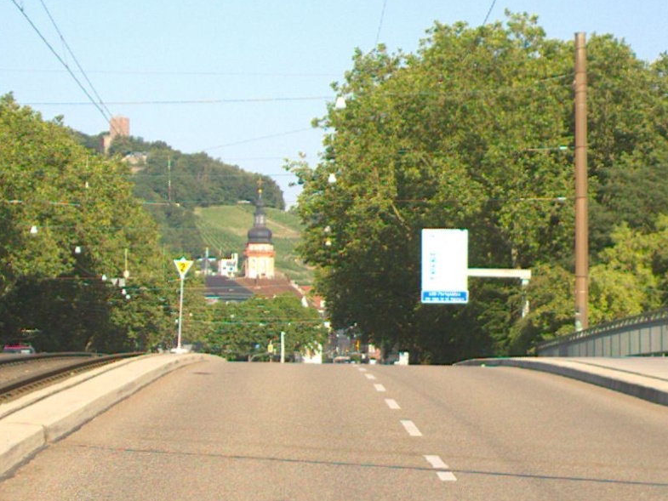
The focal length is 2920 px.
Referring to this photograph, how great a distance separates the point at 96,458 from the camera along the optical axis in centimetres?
2248

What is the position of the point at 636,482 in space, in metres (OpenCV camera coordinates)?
(2.13, 1.62, 20.47)

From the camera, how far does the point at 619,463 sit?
22.6m

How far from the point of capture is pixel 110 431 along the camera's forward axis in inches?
1042

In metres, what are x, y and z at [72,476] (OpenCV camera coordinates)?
(-1.86, 1.60, 20.65)

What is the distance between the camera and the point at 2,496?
1901 centimetres

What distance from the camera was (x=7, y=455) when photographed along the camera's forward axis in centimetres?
2027

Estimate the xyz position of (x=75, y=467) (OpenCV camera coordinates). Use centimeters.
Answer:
(-192, 161, 2164)

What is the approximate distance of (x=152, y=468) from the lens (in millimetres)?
21621

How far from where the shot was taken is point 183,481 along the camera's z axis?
65.9 feet

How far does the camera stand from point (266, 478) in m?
20.7

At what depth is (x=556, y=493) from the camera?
19.5 m
